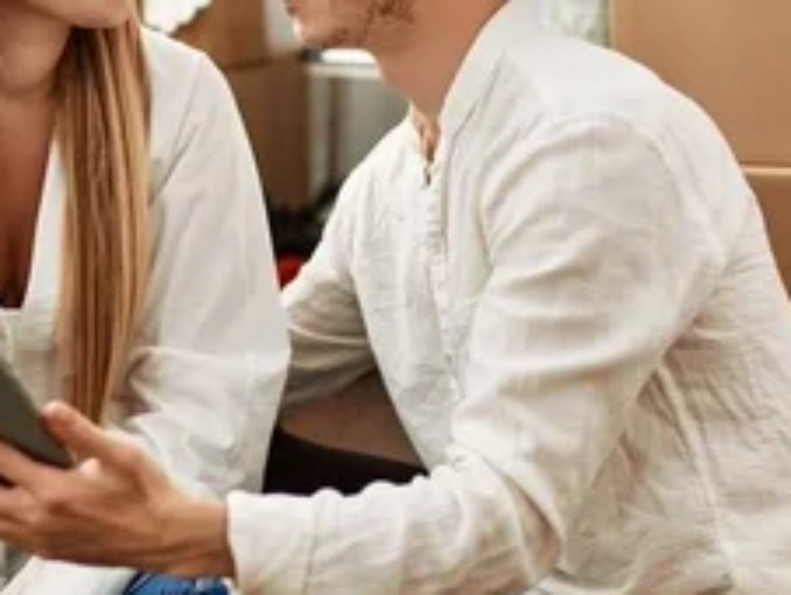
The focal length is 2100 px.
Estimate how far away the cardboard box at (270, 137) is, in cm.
345.1
